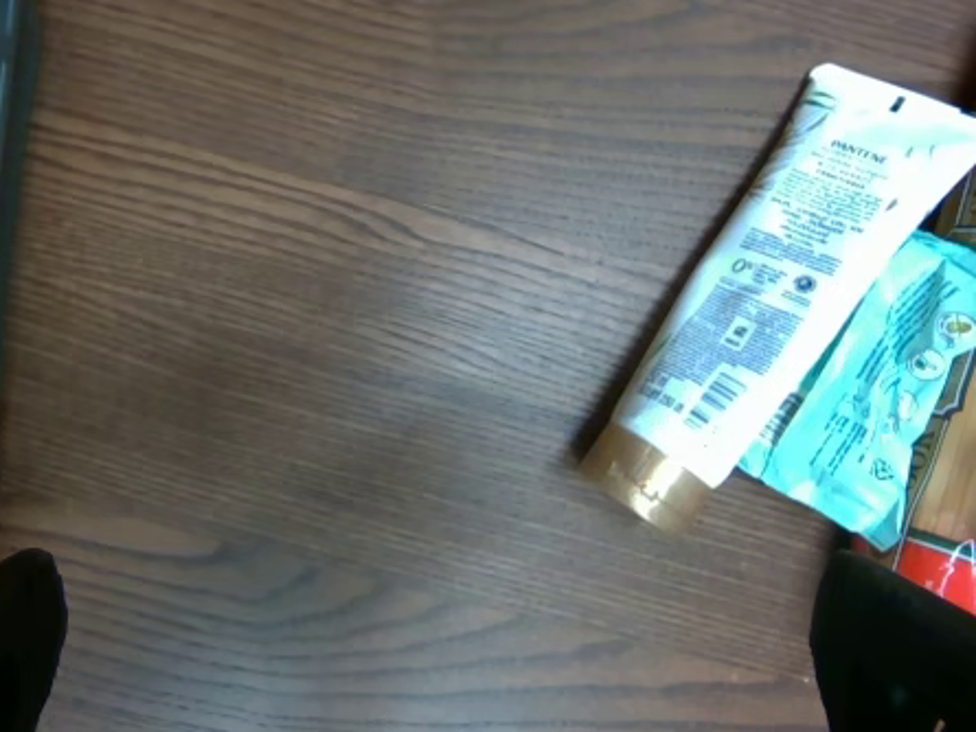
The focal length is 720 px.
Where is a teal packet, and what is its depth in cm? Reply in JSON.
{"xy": [946, 301], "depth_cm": 27.8}
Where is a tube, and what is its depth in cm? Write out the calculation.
Location: (878, 150)
Endpoints: (601, 485), (914, 95)
Size in pixels = √((914 - 601)² + (485 - 95)²) = 500 px
Actual size ≈ 20.8 cm
Depth = focal length × actual size / size in pixels = 720 × 20.8 / 500 = 30.0 cm
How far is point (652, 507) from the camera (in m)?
0.267
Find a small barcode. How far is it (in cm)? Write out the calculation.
Location: (722, 391)
Endpoints: (688, 424), (734, 378)
Size in pixels = √((734 - 688)² + (424 - 378)²) = 65 px
Actual size ≈ 2.6 cm
Depth = focal length × actual size / size in pixels = 720 × 2.6 / 65 = 28.8 cm
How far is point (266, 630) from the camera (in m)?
0.309
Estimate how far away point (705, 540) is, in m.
0.317
